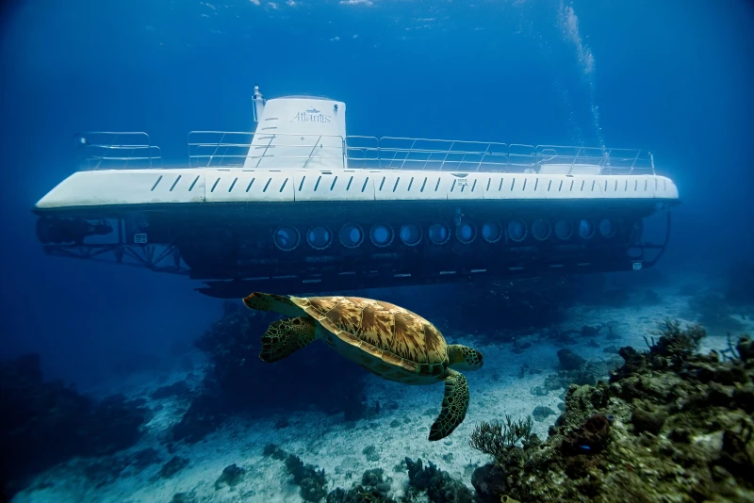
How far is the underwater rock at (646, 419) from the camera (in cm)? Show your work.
Endpoints: (631, 417), (666, 417)
Physical size ~ 26.6 cm
Size in the image = 666 - 631 = 35 px
Focal length ~ 280 px
Distance = focal length * physical size / size in the image = 280 * 26.6 / 35 = 212.8 cm
